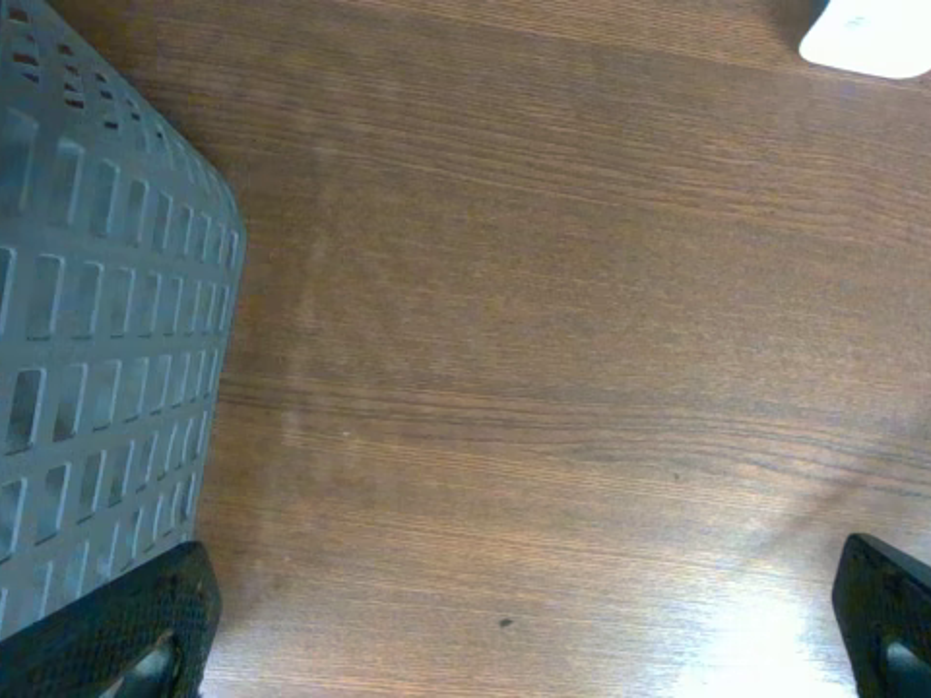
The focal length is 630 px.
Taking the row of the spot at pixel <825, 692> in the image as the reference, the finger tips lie above it.
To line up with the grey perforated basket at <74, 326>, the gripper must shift left.
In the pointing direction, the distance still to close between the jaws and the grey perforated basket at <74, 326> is 5 inches.
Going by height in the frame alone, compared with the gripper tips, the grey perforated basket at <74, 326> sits higher.
